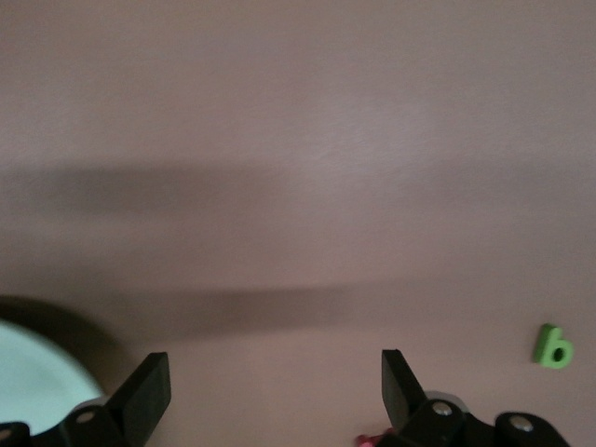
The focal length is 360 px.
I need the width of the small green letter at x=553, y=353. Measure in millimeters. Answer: about 29 mm
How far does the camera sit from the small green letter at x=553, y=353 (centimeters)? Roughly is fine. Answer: about 28 cm
